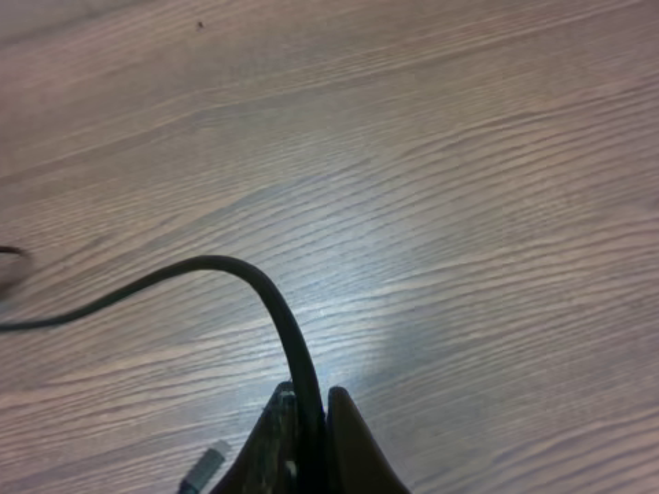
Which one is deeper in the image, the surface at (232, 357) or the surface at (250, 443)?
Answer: It's the surface at (232, 357).
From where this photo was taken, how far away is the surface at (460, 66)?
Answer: Approximately 458mm.
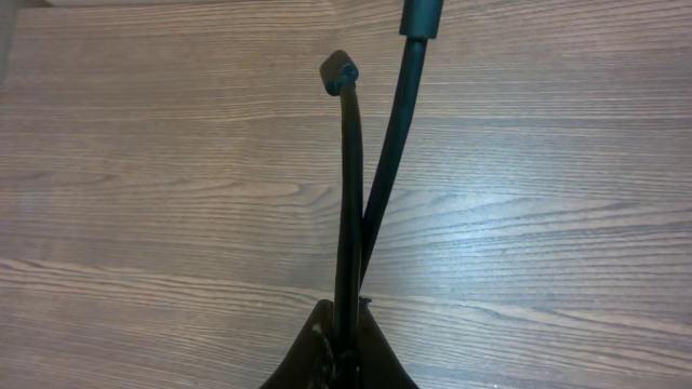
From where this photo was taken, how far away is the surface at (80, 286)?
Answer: Approximately 454mm.
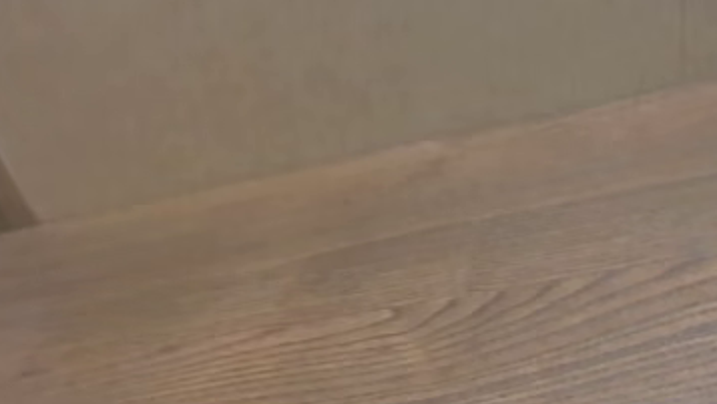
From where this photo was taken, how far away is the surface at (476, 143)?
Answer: Approximately 586mm.
